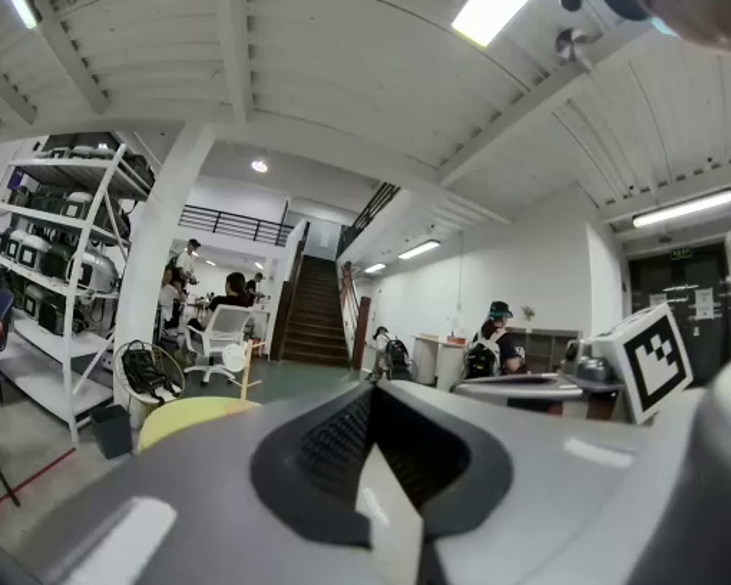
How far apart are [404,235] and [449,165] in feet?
6.812

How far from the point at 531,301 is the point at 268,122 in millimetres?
3148

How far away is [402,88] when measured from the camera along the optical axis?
115.1 centimetres

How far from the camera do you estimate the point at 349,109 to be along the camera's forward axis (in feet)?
4.637

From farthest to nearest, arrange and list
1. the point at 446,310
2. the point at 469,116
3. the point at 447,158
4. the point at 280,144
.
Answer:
the point at 446,310, the point at 447,158, the point at 280,144, the point at 469,116

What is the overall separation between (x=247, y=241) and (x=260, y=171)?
2.246m

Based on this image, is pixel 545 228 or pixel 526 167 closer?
pixel 526 167

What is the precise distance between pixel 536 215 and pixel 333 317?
376.6 centimetres

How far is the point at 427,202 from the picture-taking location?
237.8cm

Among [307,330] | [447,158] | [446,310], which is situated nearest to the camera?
[447,158]

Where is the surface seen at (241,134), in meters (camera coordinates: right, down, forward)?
(-1.072, -1.347, 1.430)

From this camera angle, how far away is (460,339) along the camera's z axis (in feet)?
8.589

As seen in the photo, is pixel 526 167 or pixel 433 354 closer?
pixel 526 167

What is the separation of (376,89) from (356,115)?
0.313 meters

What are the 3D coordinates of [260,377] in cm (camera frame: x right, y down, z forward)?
(-120.5, 99.3, 227.4)

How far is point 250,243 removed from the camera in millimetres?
6148

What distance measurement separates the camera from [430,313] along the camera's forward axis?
379.2 centimetres

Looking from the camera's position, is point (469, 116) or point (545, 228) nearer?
point (469, 116)

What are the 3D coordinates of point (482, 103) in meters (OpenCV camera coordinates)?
(0.849, -1.349, 1.119)

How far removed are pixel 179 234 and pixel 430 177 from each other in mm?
7415

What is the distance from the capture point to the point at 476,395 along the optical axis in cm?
15.0

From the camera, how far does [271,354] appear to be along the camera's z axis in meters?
3.075

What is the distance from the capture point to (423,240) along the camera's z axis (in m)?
3.927
